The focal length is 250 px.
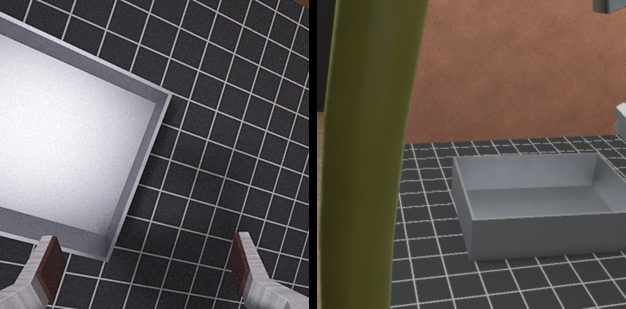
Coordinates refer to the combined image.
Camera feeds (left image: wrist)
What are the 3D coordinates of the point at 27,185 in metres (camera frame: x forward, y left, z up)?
(0.252, 0.124, -0.031)

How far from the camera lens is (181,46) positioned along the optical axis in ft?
0.92

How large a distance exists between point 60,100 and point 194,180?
0.552ft

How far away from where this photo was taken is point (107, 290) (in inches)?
10.86

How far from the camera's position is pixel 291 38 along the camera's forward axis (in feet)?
1.01

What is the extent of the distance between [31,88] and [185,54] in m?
0.17

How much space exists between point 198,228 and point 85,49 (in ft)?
0.77

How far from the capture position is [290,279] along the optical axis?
32.5cm

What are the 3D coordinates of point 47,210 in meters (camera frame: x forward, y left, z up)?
(0.257, 0.107, -0.057)

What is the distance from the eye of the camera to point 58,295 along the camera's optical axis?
0.27 metres

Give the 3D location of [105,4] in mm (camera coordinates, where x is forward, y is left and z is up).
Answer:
(262, 50, 156)

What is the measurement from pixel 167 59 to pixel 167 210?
0.17 metres

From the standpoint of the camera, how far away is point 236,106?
11.72 inches

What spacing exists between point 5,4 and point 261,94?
0.29 meters

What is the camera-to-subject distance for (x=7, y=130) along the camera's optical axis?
247mm

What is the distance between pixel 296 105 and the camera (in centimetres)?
31.5

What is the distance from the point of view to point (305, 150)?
1.054ft
